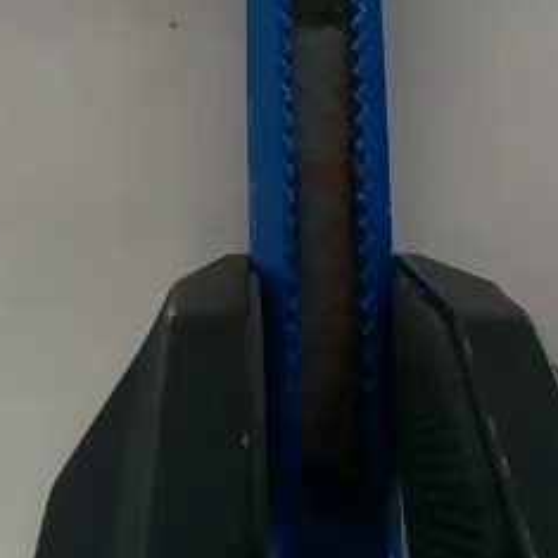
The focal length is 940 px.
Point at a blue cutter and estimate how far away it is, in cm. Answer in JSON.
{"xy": [316, 127], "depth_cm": 9.5}
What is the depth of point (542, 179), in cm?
10.5
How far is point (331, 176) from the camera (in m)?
0.09
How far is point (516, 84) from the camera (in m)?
0.11
